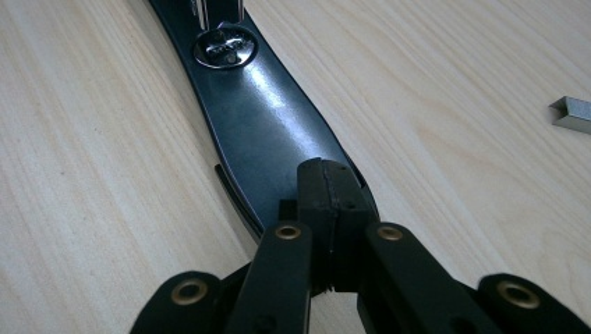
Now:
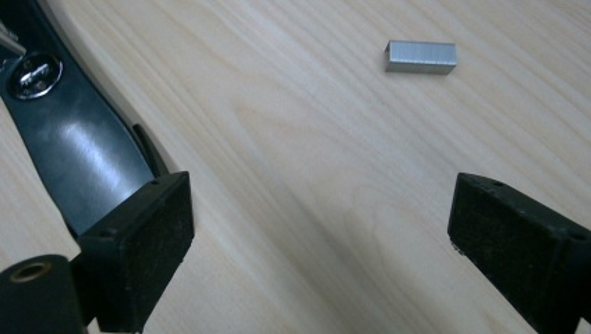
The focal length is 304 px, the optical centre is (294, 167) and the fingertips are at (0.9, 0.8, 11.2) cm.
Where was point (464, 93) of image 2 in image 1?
out of view
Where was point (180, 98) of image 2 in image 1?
[359, 106]
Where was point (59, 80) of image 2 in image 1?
[250, 57]
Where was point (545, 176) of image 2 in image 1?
out of view
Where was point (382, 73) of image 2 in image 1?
[549, 125]
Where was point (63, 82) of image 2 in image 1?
[254, 61]
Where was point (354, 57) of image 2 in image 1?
[522, 105]
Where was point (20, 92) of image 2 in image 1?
[204, 59]
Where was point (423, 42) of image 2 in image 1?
out of view
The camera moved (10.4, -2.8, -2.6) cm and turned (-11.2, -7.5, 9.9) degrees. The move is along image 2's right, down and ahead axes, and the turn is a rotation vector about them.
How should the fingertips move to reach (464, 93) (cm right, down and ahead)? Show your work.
In image 1: out of view, so can't triangulate
Depth ≈ 15.6 cm
Right of the camera ≈ 8.9 cm
Down from the camera ≈ -3.8 cm
From the fingertips = (right, down, depth) − fingertips = (8.9, -3.8, 15.6) − (0.9, 0.8, 11.2) = (8.0, -4.6, 4.4) cm
Between the fingers? no
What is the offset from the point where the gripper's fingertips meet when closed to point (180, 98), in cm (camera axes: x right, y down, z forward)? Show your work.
In image 1: (359, 106)
Lens distortion: small
Corrected for the turn = (359, 106) rotated by (11.2, 7.5, -9.9) degrees = (390, 22)
Parallax in x = 390 − 180 = 210 px
Pixels from centre = 390 − 294 = 96 px
Depth = (focal length × move right − pixels from centre × move ahead) / parallax = (304 × 10.4 − 96 × (-2.6)) / 210 = (3161.6 − (-249.6)) / 210 = 3411.2 / 210 = 16.2 cm
Right of the camera = (x − centre x) × depth / focal length = (180 − 294) × 16.2 / 304 = -6.1 cm
Down from the camera = (y − centre y) × depth / focal length = (98 − 167) × 16.2 / 304 = -3.7 cm
From the fingertips = (right, down, depth) − fingertips = (-6.1, -3.7, 16.2) − (0.9, 0.8, 11.2) = (-7.0, -4.5, 5.0) cm
Between the fingers? no
